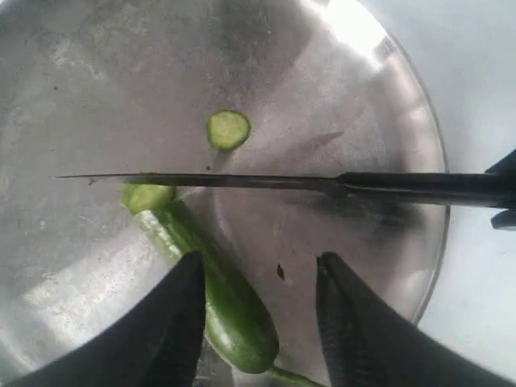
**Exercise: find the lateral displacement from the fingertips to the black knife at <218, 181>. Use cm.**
It's 2.2 cm to the left.

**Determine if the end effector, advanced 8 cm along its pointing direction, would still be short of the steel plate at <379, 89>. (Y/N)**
Y.

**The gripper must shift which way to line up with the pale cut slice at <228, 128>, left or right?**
I'm going with left.

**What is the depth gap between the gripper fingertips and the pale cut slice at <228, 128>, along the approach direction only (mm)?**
105 mm forward.

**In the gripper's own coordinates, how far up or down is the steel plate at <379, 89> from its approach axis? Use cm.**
Go 3.8 cm up.

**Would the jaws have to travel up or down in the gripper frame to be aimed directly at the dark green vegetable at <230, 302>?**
It's down.

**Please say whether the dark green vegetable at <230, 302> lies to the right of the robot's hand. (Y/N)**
N.

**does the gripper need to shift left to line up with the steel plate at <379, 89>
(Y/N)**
N.

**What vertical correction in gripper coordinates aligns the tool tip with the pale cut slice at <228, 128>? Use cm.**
It's 2.1 cm up.

